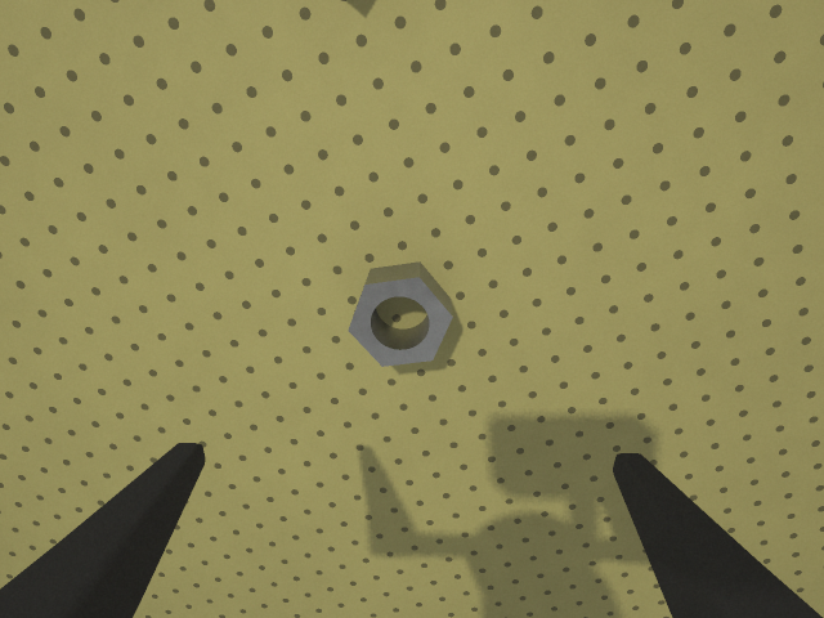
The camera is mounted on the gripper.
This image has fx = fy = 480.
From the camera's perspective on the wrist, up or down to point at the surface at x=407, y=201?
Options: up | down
up
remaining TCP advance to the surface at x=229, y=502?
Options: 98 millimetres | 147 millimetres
98 millimetres
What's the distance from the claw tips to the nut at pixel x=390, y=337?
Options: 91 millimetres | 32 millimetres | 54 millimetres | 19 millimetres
91 millimetres
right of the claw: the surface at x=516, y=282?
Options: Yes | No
Yes
